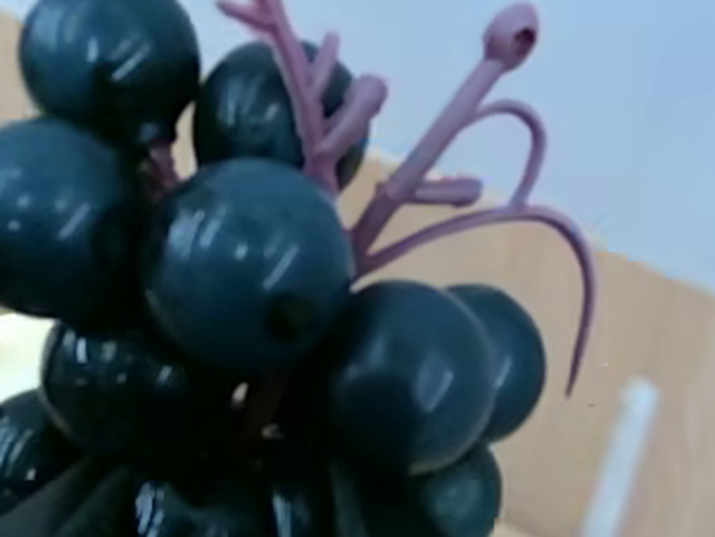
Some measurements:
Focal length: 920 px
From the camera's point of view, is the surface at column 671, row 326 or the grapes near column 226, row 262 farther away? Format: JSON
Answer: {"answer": "surface at column 671, row 326"}
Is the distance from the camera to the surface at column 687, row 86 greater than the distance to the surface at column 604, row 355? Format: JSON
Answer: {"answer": false}
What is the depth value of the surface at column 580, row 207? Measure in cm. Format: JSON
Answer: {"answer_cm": 43}
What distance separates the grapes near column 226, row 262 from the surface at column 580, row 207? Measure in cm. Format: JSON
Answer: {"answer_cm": 36}
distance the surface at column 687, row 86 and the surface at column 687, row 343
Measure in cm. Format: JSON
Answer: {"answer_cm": 14}
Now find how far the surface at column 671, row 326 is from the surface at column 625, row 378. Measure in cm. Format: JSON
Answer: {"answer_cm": 4}
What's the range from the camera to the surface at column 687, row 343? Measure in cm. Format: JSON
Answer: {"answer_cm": 43}
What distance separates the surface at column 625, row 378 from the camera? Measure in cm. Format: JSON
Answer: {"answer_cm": 42}
